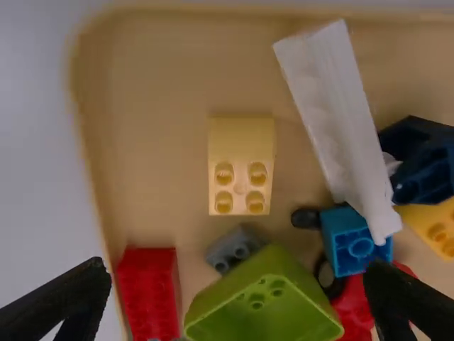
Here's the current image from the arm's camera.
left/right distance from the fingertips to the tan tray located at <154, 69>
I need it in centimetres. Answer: left 3.8cm
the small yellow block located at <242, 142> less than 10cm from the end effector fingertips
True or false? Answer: true
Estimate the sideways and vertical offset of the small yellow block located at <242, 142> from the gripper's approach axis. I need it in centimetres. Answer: right 0.4cm, then up 2.7cm
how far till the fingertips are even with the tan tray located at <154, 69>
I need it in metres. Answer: 0.072m
